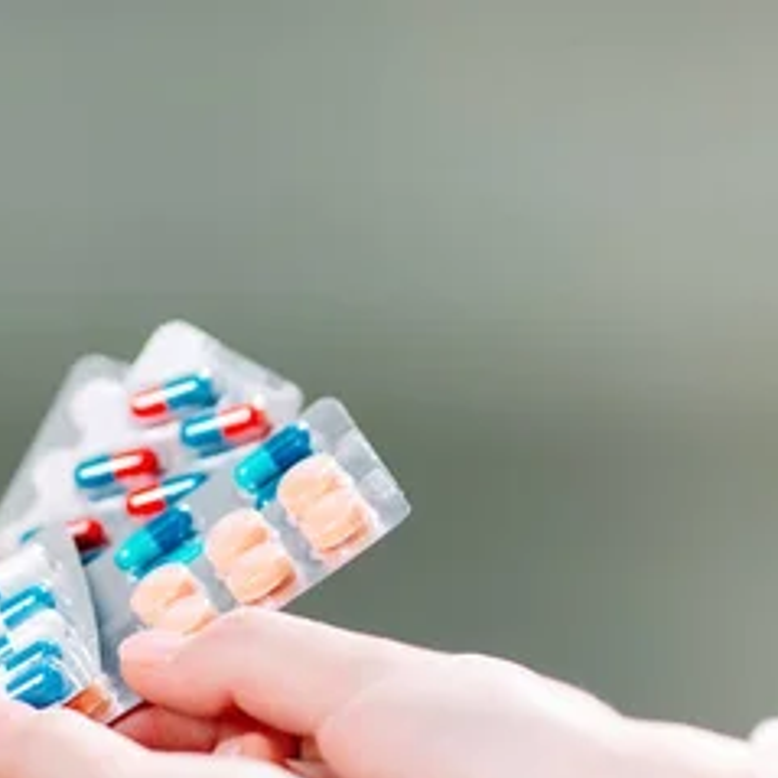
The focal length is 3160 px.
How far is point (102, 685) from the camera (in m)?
0.71
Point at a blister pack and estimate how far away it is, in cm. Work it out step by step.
Location: (249, 535)
Edge pixels: (99, 629), (375, 454)
Size in pixels = √((375 - 99)² + (629 - 454)²) = 327 px
True size ≈ 7.3 cm
Depth = focal length × true size / size in pixels = 3160 × 7.3 / 327 = 70.5 cm
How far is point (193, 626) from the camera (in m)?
0.70
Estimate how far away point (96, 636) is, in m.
0.71
